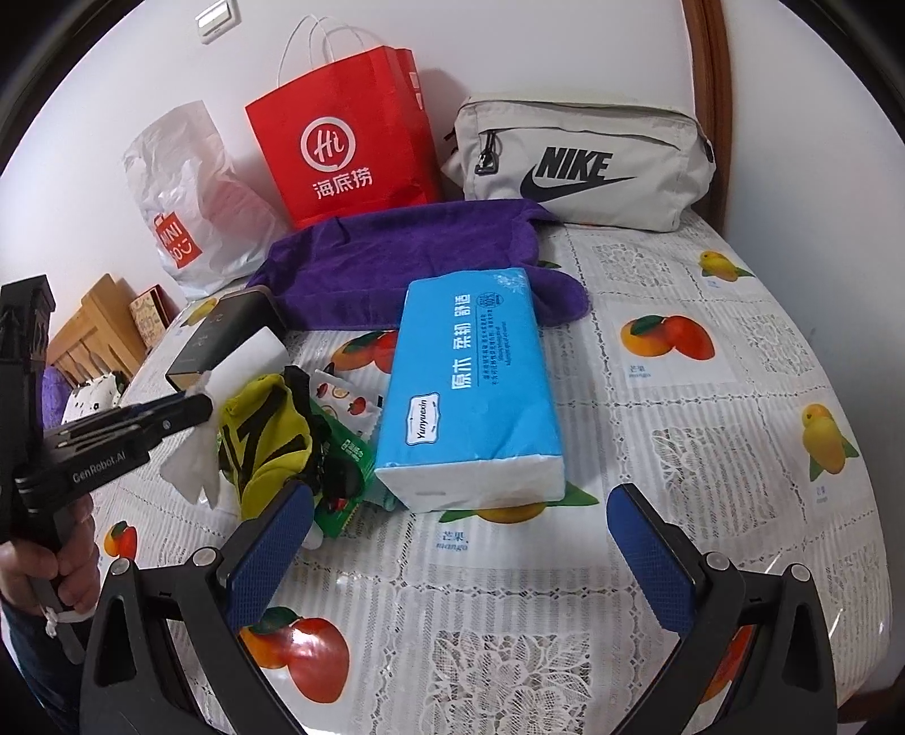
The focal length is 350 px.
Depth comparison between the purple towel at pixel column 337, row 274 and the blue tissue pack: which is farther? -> the purple towel
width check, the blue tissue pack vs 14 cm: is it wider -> no
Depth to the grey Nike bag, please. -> approximately 32.8 cm
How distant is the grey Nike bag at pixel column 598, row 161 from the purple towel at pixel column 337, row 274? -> approximately 34.6 cm
